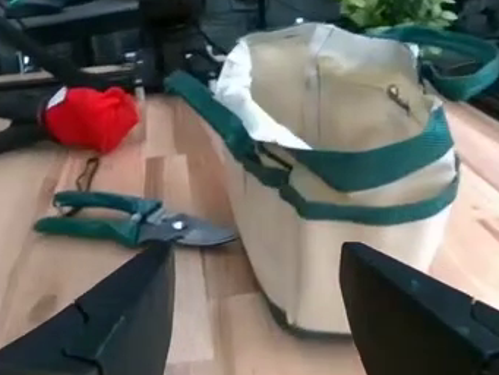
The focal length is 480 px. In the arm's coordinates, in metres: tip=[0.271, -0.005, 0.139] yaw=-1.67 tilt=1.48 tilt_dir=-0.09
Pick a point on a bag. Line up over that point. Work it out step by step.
Bag: at (376, 260)
Going straight down, the gripper lands: below the image
Error right in the image ≈ 0.020 m
Error up in the image ≈ -0.012 m, ignoring height (the point only appears above the landing spot because of the viewpoint)
Image right, in the arm's axes = (cos(yaw), sin(yaw)) = (cos(-1.67), sin(-1.67)) = (-0.099, -0.995)
Image up, in the arm's axes = (-sin(yaw), cos(yaw)) = (0.995, -0.099)
Move = error right * image right + error up * image up = 0.020 * (-0.099, -0.995) + (-0.012) * (0.995, -0.099) = (-0.014, -0.019) m
New position = tip + move = (0.271, -0.005) + (-0.014, -0.019) = (0.257, -0.024) m
Distance to move = sqrt((-0.014)^2 + (-0.019)^2) = 0.024 m
Lined up already (within 0.02 m)? 0.024 >= 0.02, so no
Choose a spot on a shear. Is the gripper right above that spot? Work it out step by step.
Shear: at (110, 229)
Going straight down, the gripper lands: below the image
Error right in the image ≈ -0.110 m
Error up in the image ≈ 0.235 m
Image right, in the arm's axes = (cos(yaw), sin(yaw)) = (cos(-1.67), sin(-1.67)) = (-0.099, -0.995)
Image up, in the arm's axes = (-sin(yaw), cos(yaw)) = (0.995, -0.099)
Move = error right * image right + error up * image up = -0.110 * (-0.099, -0.995) + 0.235 * (0.995, -0.099) = (0.245, 0.086) m
New position = tip + move = (0.271, -0.005) + (0.245, 0.086) = (0.516, 0.081) m
Distance to move = sqrt(0.245^2 + 0.086^2) = 0.260 m
Lined up (within 0.02 m)? 0.260 >= 0.02, so no
